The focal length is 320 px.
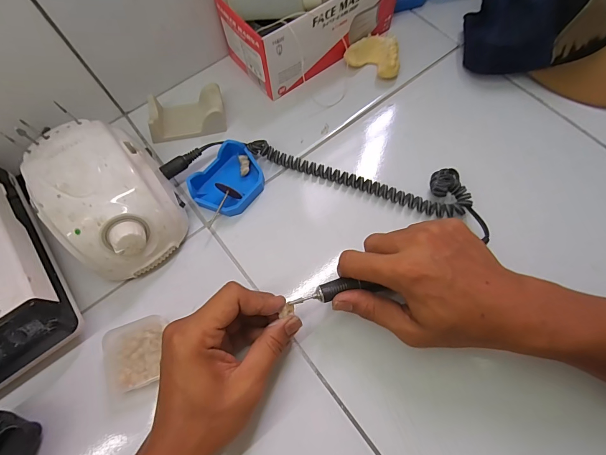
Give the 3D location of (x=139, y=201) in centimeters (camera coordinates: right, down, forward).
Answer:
(-14.8, -2.4, 29.0)

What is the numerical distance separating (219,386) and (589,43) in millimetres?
518

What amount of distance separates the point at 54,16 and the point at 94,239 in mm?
405

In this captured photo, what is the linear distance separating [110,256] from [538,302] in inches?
13.70

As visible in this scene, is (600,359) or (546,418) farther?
(546,418)

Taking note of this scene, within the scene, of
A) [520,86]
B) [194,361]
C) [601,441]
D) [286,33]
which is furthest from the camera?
[520,86]

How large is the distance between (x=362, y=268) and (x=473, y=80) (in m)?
0.320

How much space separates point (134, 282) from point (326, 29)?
1.127 ft

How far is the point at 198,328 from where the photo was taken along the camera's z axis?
0.743 ft

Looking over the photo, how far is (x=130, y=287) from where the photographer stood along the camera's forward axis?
320 millimetres

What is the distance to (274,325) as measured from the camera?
26.4 cm

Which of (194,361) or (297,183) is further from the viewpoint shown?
(297,183)

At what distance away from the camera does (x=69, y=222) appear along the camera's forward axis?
0.274m

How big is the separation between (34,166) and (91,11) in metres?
0.346

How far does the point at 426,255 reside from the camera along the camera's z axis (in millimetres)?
239

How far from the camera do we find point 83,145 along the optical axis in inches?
11.37

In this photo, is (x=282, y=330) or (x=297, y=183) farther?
(x=297, y=183)

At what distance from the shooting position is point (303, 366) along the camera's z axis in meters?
0.293

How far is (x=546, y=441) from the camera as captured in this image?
261 millimetres

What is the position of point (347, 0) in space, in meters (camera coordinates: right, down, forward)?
(0.048, -0.250, 0.354)

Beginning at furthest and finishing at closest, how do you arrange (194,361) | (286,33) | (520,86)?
(520,86) > (286,33) > (194,361)

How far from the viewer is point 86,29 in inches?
19.31

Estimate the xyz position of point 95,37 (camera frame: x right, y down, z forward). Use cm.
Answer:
(-32.3, -29.5, 50.1)
